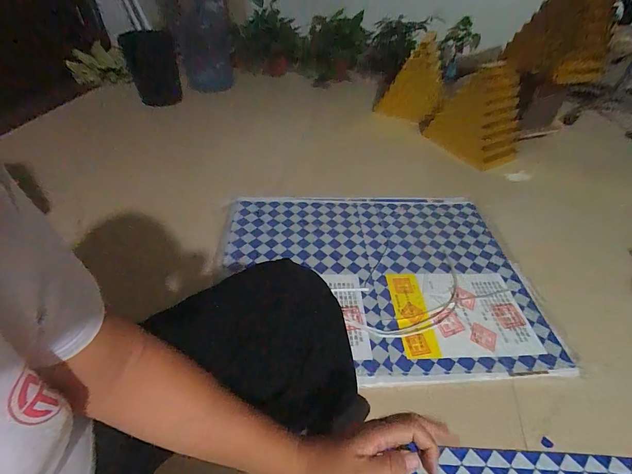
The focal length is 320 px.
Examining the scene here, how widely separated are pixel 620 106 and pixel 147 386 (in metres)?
2.13

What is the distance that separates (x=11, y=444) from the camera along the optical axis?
198 mm

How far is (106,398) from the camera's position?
29.4 cm

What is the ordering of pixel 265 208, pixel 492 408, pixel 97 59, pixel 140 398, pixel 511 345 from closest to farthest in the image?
pixel 140 398
pixel 492 408
pixel 511 345
pixel 265 208
pixel 97 59

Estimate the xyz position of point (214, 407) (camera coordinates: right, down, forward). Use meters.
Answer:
(-0.100, 0.168, 0.314)

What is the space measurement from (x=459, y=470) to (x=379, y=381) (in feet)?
0.72

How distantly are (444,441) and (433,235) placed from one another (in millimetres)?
633

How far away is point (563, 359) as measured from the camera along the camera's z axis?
2.612 feet

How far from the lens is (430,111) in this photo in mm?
1555

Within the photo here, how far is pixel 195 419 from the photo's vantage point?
307 millimetres

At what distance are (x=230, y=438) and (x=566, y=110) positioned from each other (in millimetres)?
1869

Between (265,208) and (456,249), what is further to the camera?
(265,208)

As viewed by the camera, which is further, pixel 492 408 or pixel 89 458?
pixel 492 408

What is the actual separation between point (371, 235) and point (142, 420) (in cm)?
88.7

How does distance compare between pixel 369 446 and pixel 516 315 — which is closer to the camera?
pixel 369 446

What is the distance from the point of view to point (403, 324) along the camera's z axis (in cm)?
84.9

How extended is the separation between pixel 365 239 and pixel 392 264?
0.441ft

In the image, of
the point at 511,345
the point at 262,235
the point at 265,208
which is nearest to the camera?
the point at 511,345

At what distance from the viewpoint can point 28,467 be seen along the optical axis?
21.1cm

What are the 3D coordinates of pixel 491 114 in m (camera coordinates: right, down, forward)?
(0.754, -0.528, 1.375)

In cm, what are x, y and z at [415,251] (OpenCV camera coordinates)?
(32.5, 4.8, 105.0)

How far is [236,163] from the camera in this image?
3.896 feet

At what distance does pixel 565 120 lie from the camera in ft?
4.97
